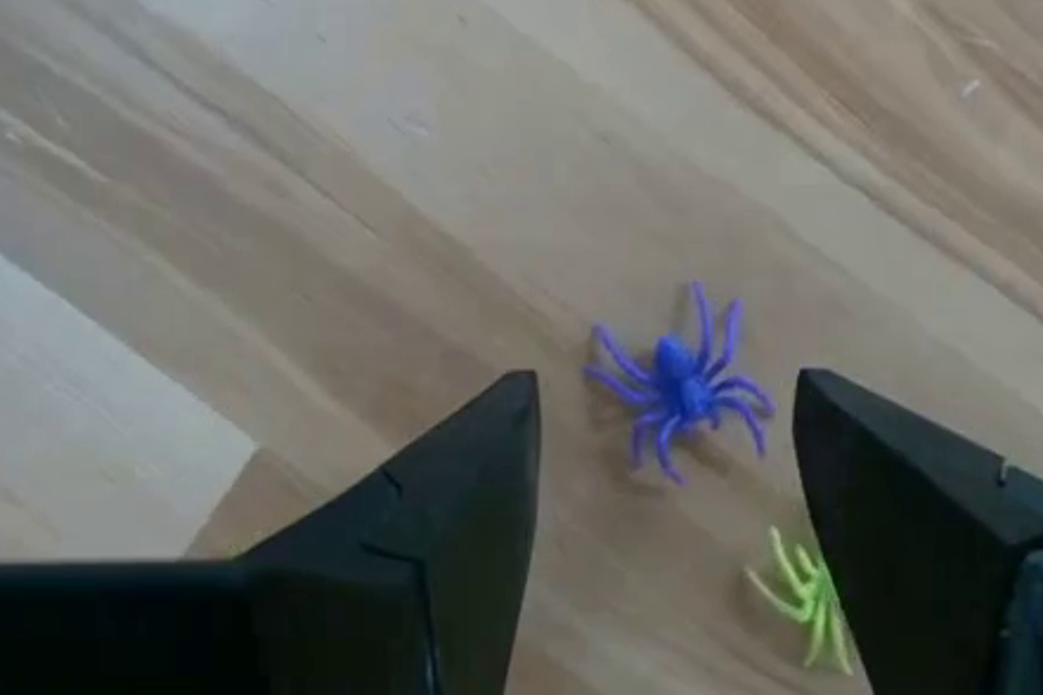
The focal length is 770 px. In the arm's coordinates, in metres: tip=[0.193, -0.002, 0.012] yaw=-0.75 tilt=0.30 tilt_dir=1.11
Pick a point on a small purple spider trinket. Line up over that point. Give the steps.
Small purple spider trinket: pixel (677, 395)
Where the gripper would land: (677, 364)
Gap right in the picture ≈ 0.000 m
Gap up in the picture ≈ -0.006 m
Picture right, in the arm's axes = (cos(yaw), sin(yaw)) = (cos(-0.75), sin(-0.75)) = (0.732, -0.682)
Picture up, in the arm's axes = (-sin(yaw), cos(yaw)) = (0.682, 0.732)
Move = gap right × picture right + gap up × picture up = 0.000 × (0.732, -0.682) + (-0.006) × (0.682, 0.732) = (-0.004, -0.004) m
Goal = tip + move = (0.193, -0.002) + (-0.004, -0.004) = (0.189, -0.006) m
Length of the move = √((-0.004)² + (-0.004)²) = 0.006 m
Already lined up (within 0.02 m)? 0.006 < 0.02, so yes
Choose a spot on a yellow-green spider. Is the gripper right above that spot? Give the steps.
Yellow-green spider: pixel (814, 611)
Where the gripper would land: (677, 364)
Gap right in the picture ≈ 0.025 m
Gap up in the picture ≈ -0.045 m
Picture right, in the arm's axes = (cos(yaw), sin(yaw)) = (cos(-0.75), sin(-0.75)) = (0.732, -0.682)
Picture up, in the arm's axes = (-sin(yaw), cos(yaw)) = (0.682, 0.732)
Move = gap right × picture right + gap up × picture up = 0.025 × (0.732, -0.682) + (-0.045) × (0.682, 0.732) = (-0.012, -0.050) m
Goal = tip + move = (0.193, -0.002) + (-0.012, -0.050) = (0.181, -0.052) m
Length of the move = √((-0.012)² + (-0.050)²) = 0.051 m
Lined up (within 0.02 m)? 0.051 ≥ 0.02, so no
